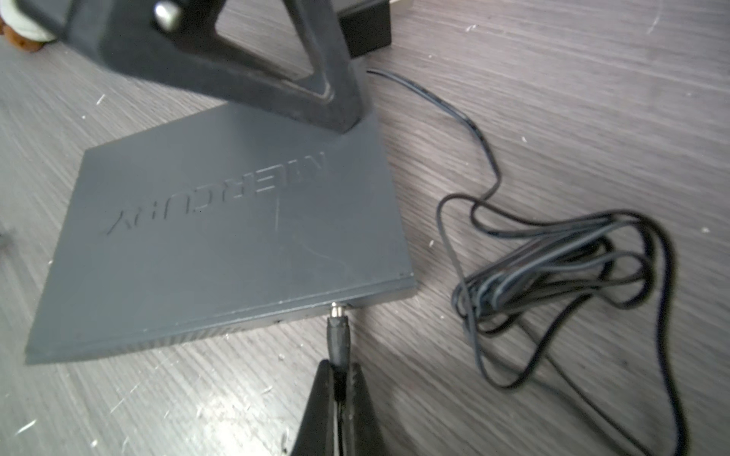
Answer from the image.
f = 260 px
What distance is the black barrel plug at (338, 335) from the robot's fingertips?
0.7 inches
